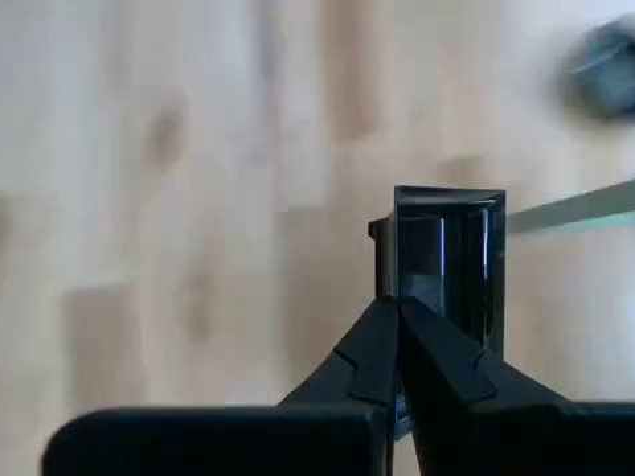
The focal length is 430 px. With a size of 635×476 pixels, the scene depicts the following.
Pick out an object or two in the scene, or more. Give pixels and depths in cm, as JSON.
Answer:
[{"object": "square black plate", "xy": [449, 258], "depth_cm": 12.4}]

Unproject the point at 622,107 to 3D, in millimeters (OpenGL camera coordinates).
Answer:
(254, 109, -333)

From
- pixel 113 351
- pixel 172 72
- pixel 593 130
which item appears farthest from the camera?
pixel 593 130

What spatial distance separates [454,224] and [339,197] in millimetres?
187

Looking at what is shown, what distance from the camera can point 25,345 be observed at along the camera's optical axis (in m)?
0.276

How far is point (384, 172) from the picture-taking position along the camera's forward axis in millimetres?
313

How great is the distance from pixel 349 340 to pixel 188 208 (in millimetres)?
239

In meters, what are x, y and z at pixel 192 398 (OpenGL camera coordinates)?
(-0.079, -0.102, -0.282)

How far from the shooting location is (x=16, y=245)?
11.15 inches

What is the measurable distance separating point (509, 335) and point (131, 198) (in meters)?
0.282

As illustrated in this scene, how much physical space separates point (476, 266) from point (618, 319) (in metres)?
0.277

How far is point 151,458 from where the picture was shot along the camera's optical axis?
0.125 feet

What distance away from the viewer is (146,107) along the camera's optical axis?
0.302 meters

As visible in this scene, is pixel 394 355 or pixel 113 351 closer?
pixel 394 355

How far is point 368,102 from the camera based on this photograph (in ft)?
1.046

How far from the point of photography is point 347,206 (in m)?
0.307

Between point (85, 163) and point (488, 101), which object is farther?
point (488, 101)

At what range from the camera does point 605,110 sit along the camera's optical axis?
338 millimetres
